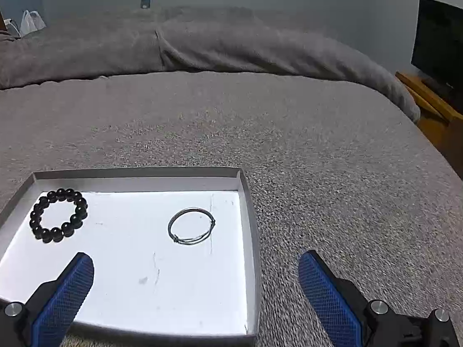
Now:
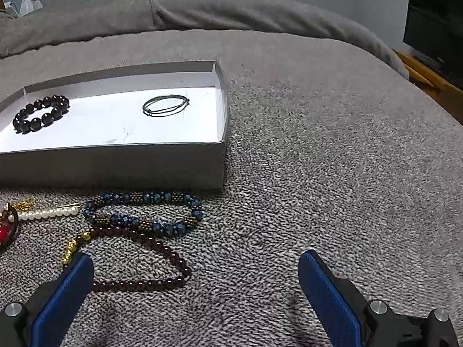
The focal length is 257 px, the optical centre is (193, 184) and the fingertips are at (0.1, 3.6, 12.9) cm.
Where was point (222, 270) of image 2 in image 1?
out of view
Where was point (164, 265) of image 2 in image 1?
out of view
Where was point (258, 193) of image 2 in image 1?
out of view
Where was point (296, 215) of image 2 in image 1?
out of view
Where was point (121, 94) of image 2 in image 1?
[141, 194]
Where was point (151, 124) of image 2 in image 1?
[180, 256]
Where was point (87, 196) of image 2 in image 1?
out of view
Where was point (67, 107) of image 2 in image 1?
[85, 209]
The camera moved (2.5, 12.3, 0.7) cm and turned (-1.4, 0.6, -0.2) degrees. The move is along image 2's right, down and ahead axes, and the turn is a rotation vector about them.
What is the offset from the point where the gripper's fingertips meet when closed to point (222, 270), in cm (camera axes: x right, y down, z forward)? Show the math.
Match in image 1: out of view, so can't triangulate
Depth by eye ≈ 13.8 cm
Right of the camera ≈ 1.6 cm
Down from the camera ≈ 4.8 cm
From the fingertips = (right, down, depth) − fingertips = (1.6, 4.8, 13.8) − (0.1, 3.6, 12.9) = (1.5, 1.2, 0.9) cm
Between the fingers? maybe
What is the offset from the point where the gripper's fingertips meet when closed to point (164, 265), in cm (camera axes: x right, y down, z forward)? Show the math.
Match in image 1: out of view, so can't triangulate
Depth by eye ≈ 14.3 cm
Right of the camera ≈ -1.7 cm
Down from the camera ≈ 4.7 cm
From the fingertips = (right, down, depth) − fingertips = (-1.7, 4.7, 14.3) − (0.1, 3.6, 12.9) = (-1.8, 1.1, 1.4) cm
Between the fingers? maybe
